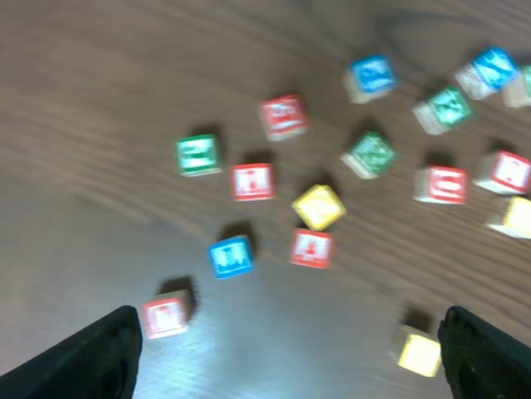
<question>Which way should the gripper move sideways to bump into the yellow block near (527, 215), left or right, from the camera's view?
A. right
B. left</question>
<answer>A</answer>
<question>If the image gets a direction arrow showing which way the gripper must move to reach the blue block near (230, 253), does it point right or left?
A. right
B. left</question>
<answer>B</answer>
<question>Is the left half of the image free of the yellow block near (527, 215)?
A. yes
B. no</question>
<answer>A</answer>
